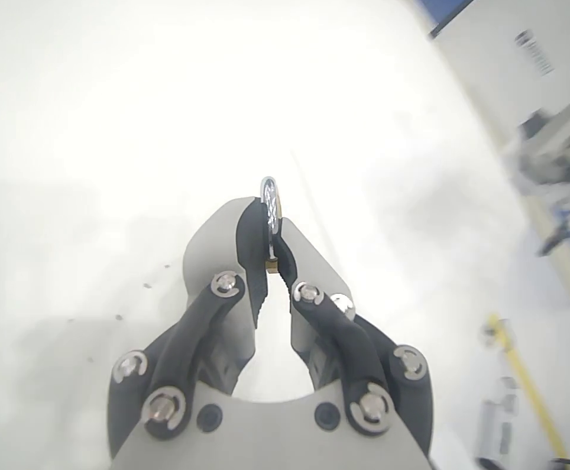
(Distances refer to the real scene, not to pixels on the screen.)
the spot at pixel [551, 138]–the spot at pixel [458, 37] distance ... 3351 mm
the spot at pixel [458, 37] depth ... 2594 mm
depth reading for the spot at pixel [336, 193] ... 293 mm
